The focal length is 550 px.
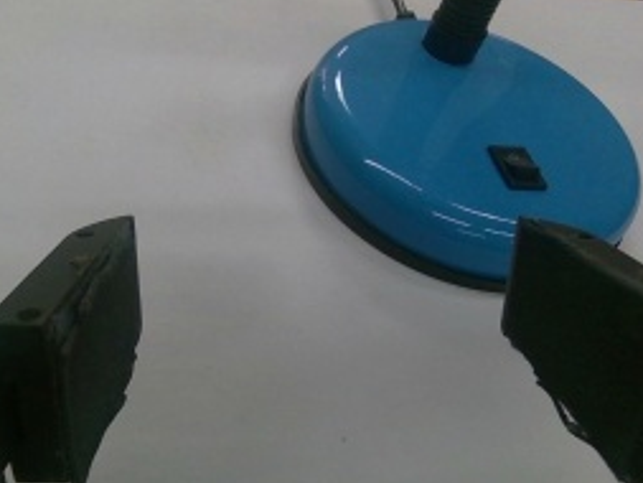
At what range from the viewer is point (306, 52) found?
26.9cm

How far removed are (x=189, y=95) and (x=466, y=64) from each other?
119 millimetres

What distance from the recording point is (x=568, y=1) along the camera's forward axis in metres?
0.367

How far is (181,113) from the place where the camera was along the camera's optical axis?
0.220m

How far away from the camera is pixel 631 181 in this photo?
0.221 metres

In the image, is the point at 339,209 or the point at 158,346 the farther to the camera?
the point at 339,209

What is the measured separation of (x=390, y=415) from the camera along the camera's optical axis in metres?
0.161

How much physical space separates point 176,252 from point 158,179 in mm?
34

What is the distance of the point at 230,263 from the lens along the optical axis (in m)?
0.180

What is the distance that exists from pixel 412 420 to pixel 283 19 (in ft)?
0.691

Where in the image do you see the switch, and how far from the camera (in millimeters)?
(514, 166), 202 millimeters

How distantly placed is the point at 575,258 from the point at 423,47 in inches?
7.09

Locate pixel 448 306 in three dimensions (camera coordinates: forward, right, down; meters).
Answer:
(0.192, 0.042, 0.022)

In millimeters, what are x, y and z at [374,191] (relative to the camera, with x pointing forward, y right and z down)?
(193, 18, -17)

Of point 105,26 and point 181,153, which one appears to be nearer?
point 181,153

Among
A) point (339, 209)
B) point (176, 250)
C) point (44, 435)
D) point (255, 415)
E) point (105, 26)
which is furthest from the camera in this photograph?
point (105, 26)

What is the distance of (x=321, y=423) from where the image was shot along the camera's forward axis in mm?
155

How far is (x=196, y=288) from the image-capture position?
171mm
